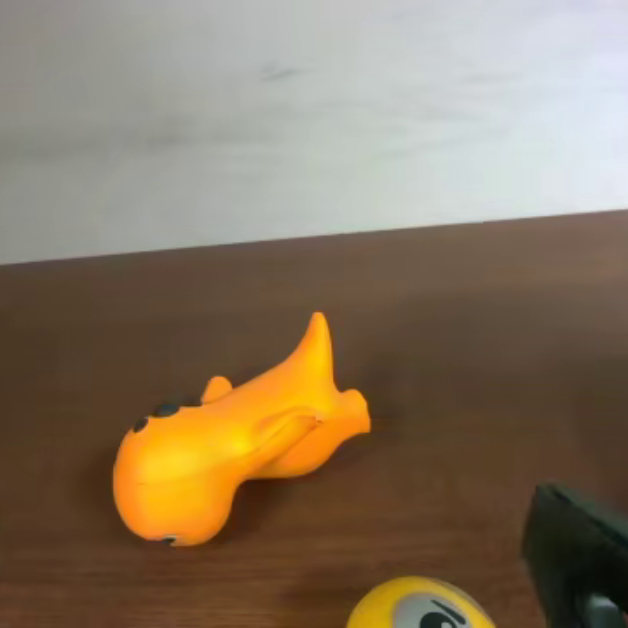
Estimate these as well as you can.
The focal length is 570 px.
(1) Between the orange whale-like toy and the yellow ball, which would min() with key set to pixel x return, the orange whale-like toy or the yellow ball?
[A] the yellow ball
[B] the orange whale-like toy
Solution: B
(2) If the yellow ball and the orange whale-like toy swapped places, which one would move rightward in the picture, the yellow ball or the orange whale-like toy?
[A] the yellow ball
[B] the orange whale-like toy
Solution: B
